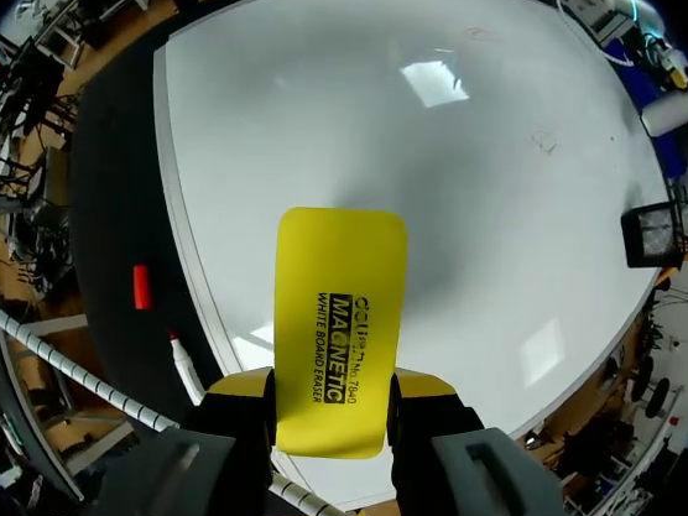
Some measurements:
**Which object, the point at (x=418, y=125) or the eraser at (x=340, y=328), has more distance to the camera?
A. the point at (x=418, y=125) B. the eraser at (x=340, y=328)**
A

**Guess how far the point at (x=486, y=208) is from the lens.
A. 38.7 centimeters B. 8.7 centimeters C. 18.3 centimeters D. 4.1 centimeters**
C

**How much extra distance from the camera does the point at (x=189, y=81) have compared with the point at (x=317, y=378)?
A. 9.7 centimeters B. 17.5 centimeters C. 5.4 centimeters**
A

**Tell me how far into the scene the point at (x=532, y=125) sits, measured from the camera.
A. 8.5 centimeters B. 18.9 centimeters C. 12.7 centimeters**
B

**Give me the range from the camera to the point at (x=219, y=230).
A. 17.7 centimeters B. 11.4 centimeters**
A

**In this picture, how far from the camera is the point at (x=369, y=206)?
A. 39.0 centimeters B. 8.4 centimeters C. 18.1 centimeters D. 84.3 centimeters**
C

**Measure the point at (x=219, y=230) to the eraser at (x=340, y=328), straight line.
A. 9.2 centimeters B. 13.6 centimeters**
B

